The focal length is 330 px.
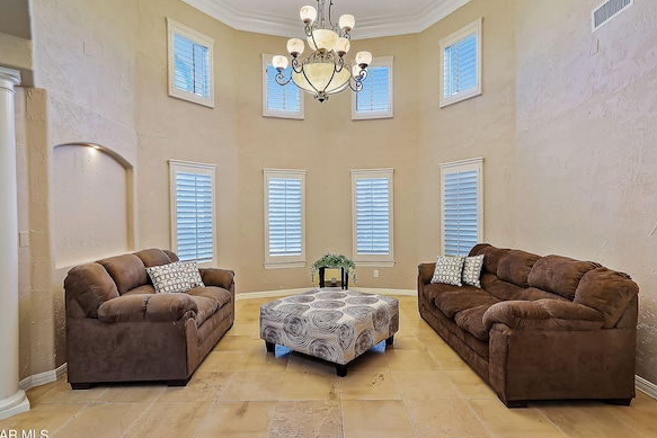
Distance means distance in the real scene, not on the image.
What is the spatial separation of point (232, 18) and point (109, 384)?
5.44 m

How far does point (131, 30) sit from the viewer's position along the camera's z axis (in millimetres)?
4377

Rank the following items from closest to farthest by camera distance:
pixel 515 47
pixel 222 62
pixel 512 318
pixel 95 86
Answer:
pixel 512 318
pixel 95 86
pixel 515 47
pixel 222 62

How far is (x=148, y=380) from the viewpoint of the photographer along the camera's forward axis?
2.92 metres

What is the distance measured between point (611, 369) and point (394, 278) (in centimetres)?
358

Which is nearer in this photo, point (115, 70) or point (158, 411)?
point (158, 411)

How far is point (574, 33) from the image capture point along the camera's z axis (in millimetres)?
3523

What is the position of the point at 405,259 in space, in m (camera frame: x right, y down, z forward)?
(1.37, 0.72, 5.93)

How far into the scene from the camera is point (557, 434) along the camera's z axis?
2.26 metres

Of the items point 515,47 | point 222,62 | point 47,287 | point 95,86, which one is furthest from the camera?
point 222,62

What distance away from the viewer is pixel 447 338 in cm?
370

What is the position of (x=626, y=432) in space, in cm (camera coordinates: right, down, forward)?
(203, 146, 226)

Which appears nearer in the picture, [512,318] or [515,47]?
[512,318]

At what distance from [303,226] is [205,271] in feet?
6.78

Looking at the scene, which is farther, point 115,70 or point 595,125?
point 115,70

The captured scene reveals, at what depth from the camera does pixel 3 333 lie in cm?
256

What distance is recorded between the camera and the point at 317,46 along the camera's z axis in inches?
135

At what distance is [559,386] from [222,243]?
15.3ft

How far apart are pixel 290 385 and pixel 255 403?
14.6 inches

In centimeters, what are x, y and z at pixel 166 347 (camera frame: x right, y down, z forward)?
(-141, 112, 291)

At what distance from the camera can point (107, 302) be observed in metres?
2.89

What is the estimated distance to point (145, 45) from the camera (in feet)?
15.0

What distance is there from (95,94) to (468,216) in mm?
5168
